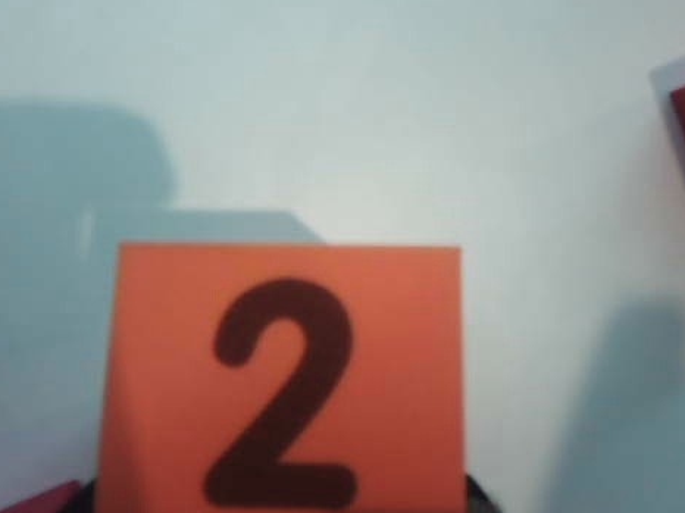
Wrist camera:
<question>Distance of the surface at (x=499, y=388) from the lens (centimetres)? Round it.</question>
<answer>Estimated at 19 centimetres.</answer>
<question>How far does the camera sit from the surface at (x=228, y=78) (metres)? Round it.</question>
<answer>Close to 0.18 metres.</answer>
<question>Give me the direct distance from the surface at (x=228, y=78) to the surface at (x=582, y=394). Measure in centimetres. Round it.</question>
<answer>Around 14 centimetres.</answer>
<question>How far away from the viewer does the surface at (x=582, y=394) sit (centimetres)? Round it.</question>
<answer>Looks like 20 centimetres.</answer>
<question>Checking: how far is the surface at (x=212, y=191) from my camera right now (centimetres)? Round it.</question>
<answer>Depth: 18 centimetres.</answer>
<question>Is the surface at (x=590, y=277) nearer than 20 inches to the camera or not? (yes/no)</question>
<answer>yes</answer>
